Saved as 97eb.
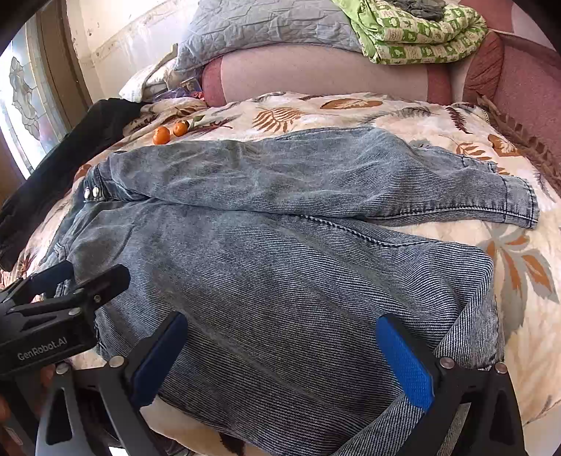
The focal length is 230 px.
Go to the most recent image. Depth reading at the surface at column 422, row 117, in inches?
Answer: about 13.9in
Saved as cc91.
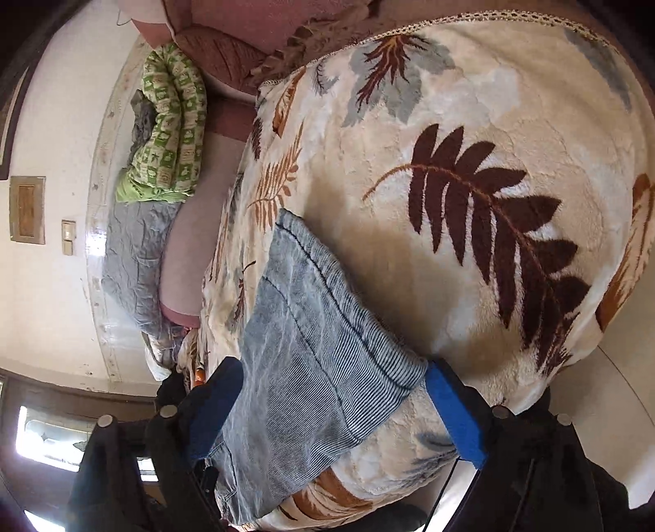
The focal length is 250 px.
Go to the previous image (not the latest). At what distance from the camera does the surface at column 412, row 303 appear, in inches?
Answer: about 4.3in
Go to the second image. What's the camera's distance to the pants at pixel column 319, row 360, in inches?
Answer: about 6.2in
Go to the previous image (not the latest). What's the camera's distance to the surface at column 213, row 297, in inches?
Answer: about 5.2in
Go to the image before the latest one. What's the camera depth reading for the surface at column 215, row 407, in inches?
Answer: about 3.3in
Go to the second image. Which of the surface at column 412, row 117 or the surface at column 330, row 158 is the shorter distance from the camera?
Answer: the surface at column 412, row 117
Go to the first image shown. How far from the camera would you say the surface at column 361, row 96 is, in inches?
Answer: about 19.7in
